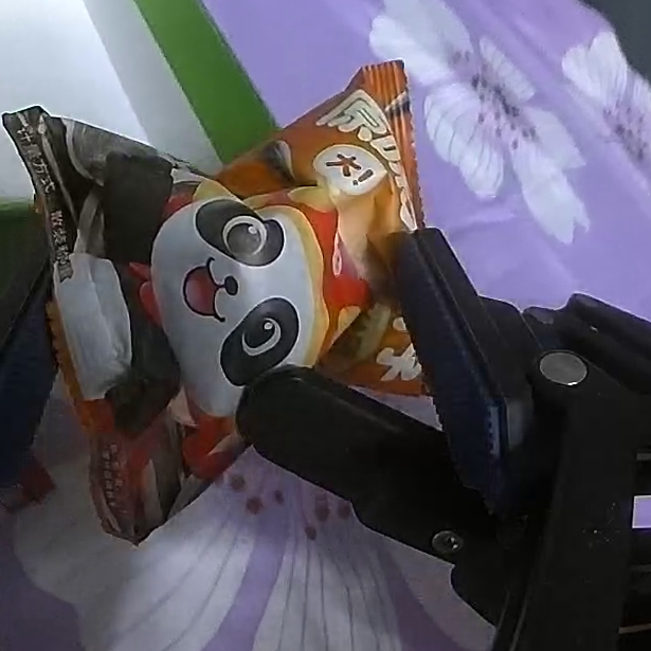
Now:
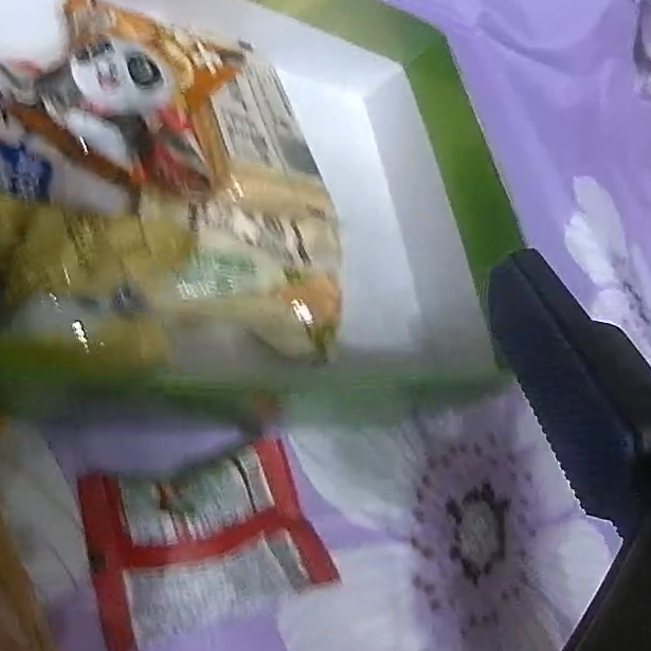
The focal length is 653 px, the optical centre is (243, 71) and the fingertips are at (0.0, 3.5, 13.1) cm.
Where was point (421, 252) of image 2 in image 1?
[139, 92]
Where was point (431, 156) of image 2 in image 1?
out of view
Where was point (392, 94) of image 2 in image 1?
out of view
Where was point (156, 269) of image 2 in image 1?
out of view
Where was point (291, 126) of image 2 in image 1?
out of view
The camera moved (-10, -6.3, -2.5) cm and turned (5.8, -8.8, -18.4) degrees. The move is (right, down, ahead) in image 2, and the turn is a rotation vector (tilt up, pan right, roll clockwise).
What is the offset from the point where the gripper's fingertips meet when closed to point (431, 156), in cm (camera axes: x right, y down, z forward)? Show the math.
In image 1: out of view, so can't triangulate
Depth: about 33.5 cm
Right of the camera: about 10.0 cm
Down from the camera: about 4.5 cm
From the fingertips = (right, down, depth) - fingertips = (10.0, 4.5, 33.5) - (0.0, 3.5, 13.1) = (10.0, 1.0, 20.4) cm
If I closed now, would that point be between the fingertips? no
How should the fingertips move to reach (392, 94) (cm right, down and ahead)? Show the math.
In image 1: out of view, so can't triangulate
Depth: about 37.5 cm
Right of the camera: about 8.7 cm
Down from the camera: about 1.4 cm
From the fingertips = (right, down, depth) - fingertips = (8.7, 1.4, 37.5) - (0.0, 3.5, 13.1) = (8.7, -2.1, 24.4) cm
If I closed now, would that point be between the fingertips? no
